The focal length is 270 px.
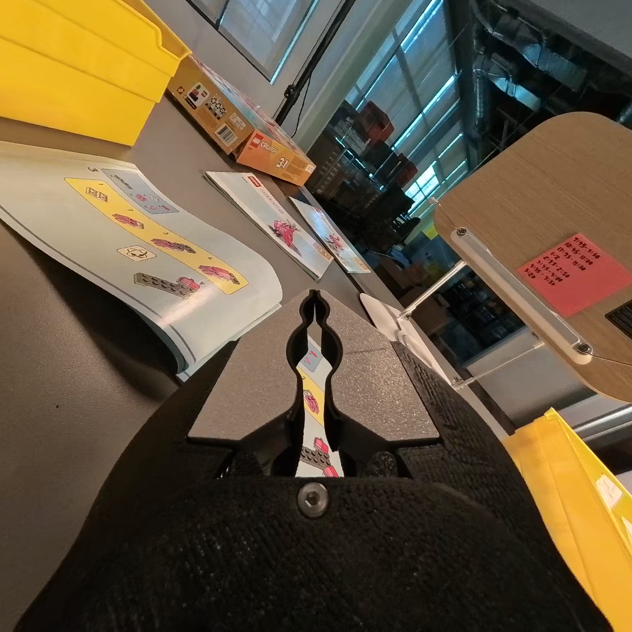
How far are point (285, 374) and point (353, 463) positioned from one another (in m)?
0.143

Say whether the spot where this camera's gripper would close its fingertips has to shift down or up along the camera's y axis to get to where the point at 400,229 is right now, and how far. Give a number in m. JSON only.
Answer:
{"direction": "up", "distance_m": 1.602}

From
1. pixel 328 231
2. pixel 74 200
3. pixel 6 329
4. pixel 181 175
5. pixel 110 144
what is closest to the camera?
pixel 6 329

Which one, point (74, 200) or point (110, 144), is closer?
point (74, 200)

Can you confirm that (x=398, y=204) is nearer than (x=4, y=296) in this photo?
No

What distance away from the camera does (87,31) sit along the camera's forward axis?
170 millimetres

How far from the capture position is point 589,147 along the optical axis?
339 millimetres

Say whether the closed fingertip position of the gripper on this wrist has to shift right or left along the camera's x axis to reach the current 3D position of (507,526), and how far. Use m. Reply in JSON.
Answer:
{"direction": "right", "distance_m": 0.036}

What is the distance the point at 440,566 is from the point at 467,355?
4.434 meters

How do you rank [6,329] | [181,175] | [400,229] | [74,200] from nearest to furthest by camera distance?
[6,329] → [74,200] → [181,175] → [400,229]

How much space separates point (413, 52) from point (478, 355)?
14.019 feet

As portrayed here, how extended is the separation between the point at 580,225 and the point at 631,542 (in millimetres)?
319

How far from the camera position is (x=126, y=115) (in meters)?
0.234

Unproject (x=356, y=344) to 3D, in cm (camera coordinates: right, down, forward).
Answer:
(1.5, 1.0, 9.5)

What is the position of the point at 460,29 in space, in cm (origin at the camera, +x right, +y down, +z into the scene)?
(195.1, -386.8, 357.5)

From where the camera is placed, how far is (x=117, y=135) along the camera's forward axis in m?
0.243

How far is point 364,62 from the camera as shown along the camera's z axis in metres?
2.915

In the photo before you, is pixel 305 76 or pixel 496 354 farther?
pixel 496 354

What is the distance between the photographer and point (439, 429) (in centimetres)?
6.7

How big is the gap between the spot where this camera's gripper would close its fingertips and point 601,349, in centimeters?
34.3

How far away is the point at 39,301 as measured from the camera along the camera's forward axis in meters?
0.125

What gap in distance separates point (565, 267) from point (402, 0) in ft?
12.811

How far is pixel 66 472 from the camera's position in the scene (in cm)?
9.7

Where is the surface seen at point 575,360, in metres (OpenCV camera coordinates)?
(0.284, 0.049, 0.290)

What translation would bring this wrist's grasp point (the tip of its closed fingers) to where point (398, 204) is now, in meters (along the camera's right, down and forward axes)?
(1.143, -1.529, 3.508)

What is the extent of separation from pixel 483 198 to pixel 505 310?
418.5 cm

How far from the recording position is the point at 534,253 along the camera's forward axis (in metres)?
0.336
